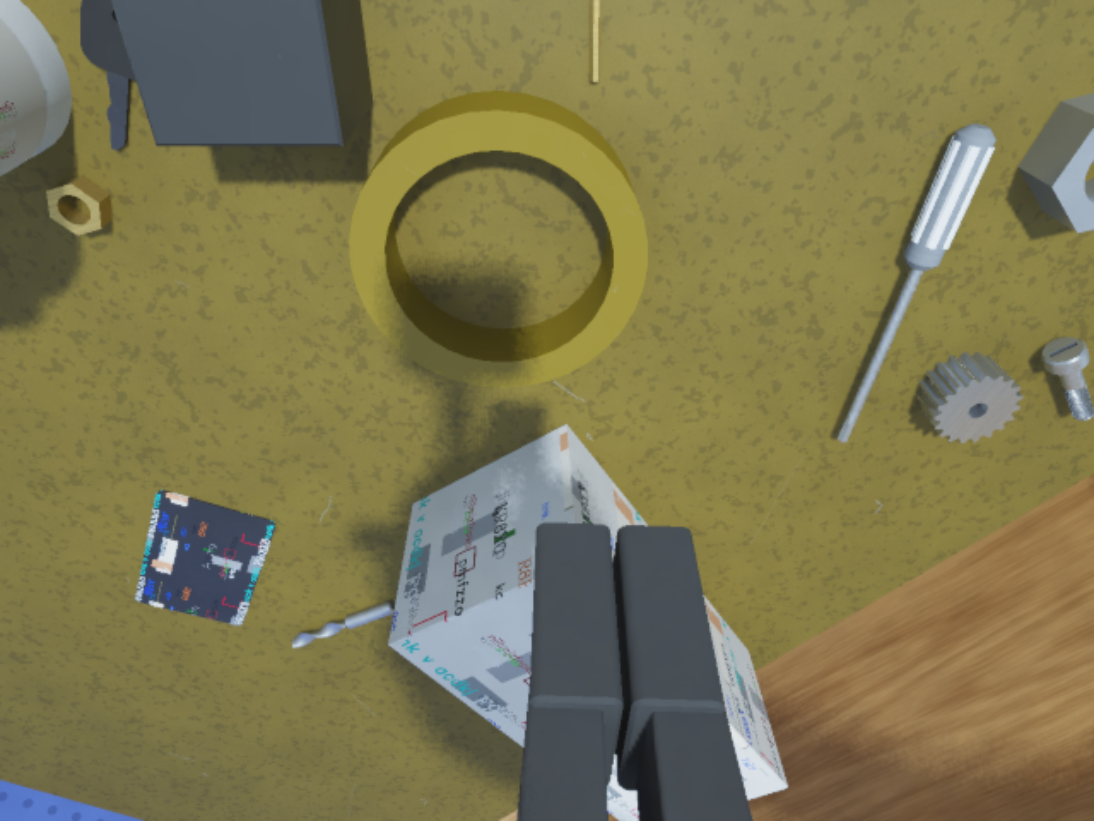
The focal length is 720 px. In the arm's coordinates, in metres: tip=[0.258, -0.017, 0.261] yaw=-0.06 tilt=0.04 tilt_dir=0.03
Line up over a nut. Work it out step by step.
Nut: at (69, 211)
Going straight down, the gripper lands at: (558, 166)
Offset right in the picture ≈ -0.166 m
Offset up in the picture ≈ -0.017 m
Picture right, in the arm's axes = (cos(yaw), sin(yaw)) = (cos(-0.06), sin(-0.06)) = (0.998, -0.060)
Picture up, in the arm's axes = (-sin(yaw), cos(yaw)) = (0.060, 0.998)
Move = offset right · picture right + offset up · picture up = -0.166 · (0.998, -0.060) + (-0.017) · (0.060, 0.998) = (-0.167, -0.007) m
Goal = tip + move = (0.258, -0.017) + (-0.167, -0.007) = (0.091, -0.024) m
Distance to move = √((-0.167)² + (-0.007)²) = 0.167 m
Lined up before the move (within 0.02 m)? 0.167 ≥ 0.02, so no
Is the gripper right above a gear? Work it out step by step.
Gear: at (968, 397)
Going straight down, the gripper lands at: (558, 166)
Offset right in the picture ≈ 0.166 m
Offset up in the picture ≈ -0.083 m
Picture right, in the arm's axes = (cos(yaw), sin(yaw)) = (cos(-0.06), sin(-0.06)) = (0.998, -0.060)
Picture up, in the arm's axes = (-sin(yaw), cos(yaw)) = (0.060, 0.998)
Move = offset right · picture right + offset up · picture up = 0.166 · (0.998, -0.060) + (-0.083) · (0.060, 0.998) = (0.161, -0.093) m
Goal = tip + move = (0.258, -0.017) + (0.161, -0.093) = (0.419, -0.110) m
Distance to move = √(0.161² + (-0.093)²) = 0.186 m
Lined up (within 0.02 m)? 0.186 ≥ 0.02, so no
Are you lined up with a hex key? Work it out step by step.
Hex key: at (595, 41)
Going straight down, the gripper lands at: (558, 166)
Offset right in the picture ≈ 0.010 m
Offset up in the picture ≈ 0.039 m
Picture right, in the arm's axes = (cos(yaw), sin(yaw)) = (cos(-0.06), sin(-0.06)) = (0.998, -0.060)
Picture up, in the arm's axes = (-sin(yaw), cos(yaw)) = (0.060, 0.998)
Move = offset right · picture right + offset up · picture up = 0.010 · (0.998, -0.060) + 0.039 · (0.060, 0.998) = (0.012, 0.038) m
Goal = tip + move = (0.258, -0.017) + (0.012, 0.038) = (0.270, 0.021) m
Distance to move = √(0.012² + 0.038²) = 0.040 m
Lined up (within 0.02 m)? 0.040 ≥ 0.02, so no
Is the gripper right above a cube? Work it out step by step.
Cube: at (248, 70)
Going straight down, the gripper lands at: (558, 166)
Offset right in the picture ≈ -0.080 m
Offset up in the picture ≈ 0.038 m
Picture right, in the arm's axes = (cos(yaw), sin(yaw)) = (cos(-0.06), sin(-0.06)) = (0.998, -0.060)
Picture up, in the arm's axes = (-sin(yaw), cos(yaw)) = (0.060, 0.998)
Move = offset right · picture right + offset up · picture up = -0.080 · (0.998, -0.060) + 0.038 · (0.060, 0.998) = (-0.078, 0.043) m
Goal = tip + move = (0.258, -0.017) + (-0.078, 0.043) = (0.180, 0.026) m
Distance to move = √((-0.078)² + 0.043²) = 0.089 m
Lined up (within 0.02 m)? 0.089 ≥ 0.02, so no
